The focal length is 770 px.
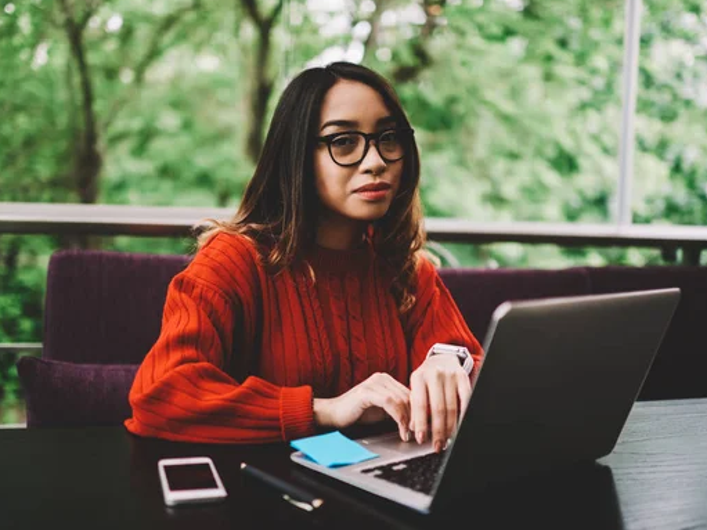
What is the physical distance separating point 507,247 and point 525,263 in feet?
0.51

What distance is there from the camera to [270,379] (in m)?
1.40

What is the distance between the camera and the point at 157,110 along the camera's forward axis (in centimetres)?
390

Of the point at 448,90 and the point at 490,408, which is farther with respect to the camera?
the point at 448,90

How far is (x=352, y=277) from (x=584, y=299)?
0.77 m

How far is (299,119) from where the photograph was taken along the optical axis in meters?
1.40

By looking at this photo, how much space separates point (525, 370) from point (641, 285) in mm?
1623

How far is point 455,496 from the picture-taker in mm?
814

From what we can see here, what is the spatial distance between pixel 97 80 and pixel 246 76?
72 centimetres

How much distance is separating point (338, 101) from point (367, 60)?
8.69 feet

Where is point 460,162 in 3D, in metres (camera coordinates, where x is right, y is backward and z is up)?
(0.58, -4.20, 0.56)

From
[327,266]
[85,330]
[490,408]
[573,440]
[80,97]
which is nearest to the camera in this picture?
[490,408]

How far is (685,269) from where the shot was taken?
2.31m

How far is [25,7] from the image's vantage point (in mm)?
3336

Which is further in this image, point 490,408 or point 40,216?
point 40,216

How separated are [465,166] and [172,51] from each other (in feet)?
5.42

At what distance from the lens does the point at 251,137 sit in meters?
4.01

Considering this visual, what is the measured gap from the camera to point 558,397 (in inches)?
33.3

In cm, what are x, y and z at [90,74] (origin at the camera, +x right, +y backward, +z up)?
(-125, -366, 91)

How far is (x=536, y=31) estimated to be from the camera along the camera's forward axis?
409 centimetres

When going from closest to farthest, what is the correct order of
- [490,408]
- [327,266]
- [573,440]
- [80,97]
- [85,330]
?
[490,408]
[573,440]
[327,266]
[85,330]
[80,97]

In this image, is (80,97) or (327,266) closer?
(327,266)

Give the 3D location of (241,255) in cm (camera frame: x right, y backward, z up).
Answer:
(-20, -139, 2)
